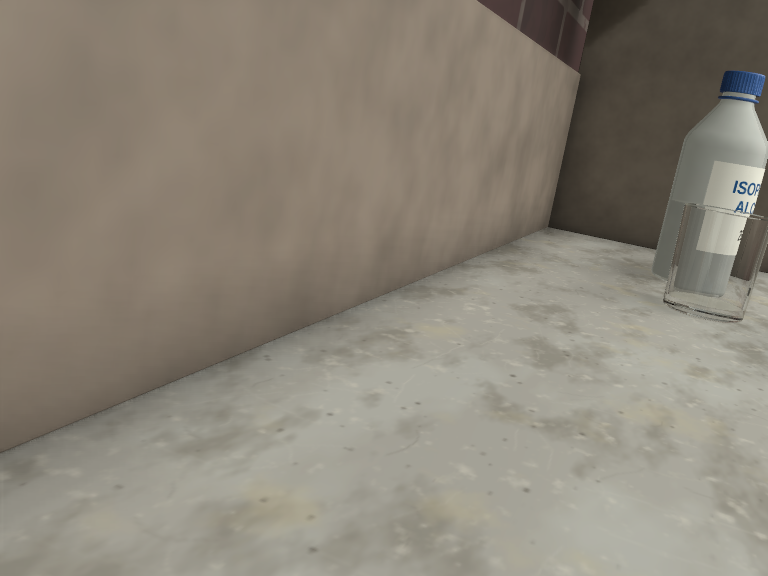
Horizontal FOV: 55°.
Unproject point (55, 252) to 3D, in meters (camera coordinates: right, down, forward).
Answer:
(-0.083, -0.009, 0.186)

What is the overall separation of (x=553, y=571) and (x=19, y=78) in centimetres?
16.8

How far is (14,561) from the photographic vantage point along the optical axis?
5.83 inches

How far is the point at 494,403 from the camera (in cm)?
27.5

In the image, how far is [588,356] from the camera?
0.356 meters

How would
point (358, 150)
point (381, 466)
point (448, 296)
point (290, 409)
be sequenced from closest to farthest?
point (381, 466), point (290, 409), point (358, 150), point (448, 296)

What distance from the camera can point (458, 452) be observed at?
0.753 feet

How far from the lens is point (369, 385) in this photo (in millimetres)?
273

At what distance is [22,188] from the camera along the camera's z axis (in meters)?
0.173

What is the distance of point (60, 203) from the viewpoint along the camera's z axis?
18.4cm

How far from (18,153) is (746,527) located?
218 mm

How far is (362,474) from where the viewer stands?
0.206 m

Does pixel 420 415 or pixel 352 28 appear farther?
pixel 352 28

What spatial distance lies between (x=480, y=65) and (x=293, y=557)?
1.229 feet

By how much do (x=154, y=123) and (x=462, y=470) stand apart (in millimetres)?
135

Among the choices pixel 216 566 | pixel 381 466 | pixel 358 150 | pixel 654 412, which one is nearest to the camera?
pixel 216 566

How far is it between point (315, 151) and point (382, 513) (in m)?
0.160

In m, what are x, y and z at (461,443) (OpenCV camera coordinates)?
(0.025, 0.050, 0.236)

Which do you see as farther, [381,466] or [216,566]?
[381,466]

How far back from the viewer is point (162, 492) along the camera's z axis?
0.181 metres

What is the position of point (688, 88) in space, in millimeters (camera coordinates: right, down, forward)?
(315, -206, 759)

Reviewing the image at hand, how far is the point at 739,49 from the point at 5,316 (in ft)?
2.482

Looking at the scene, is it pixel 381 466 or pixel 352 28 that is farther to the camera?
pixel 352 28
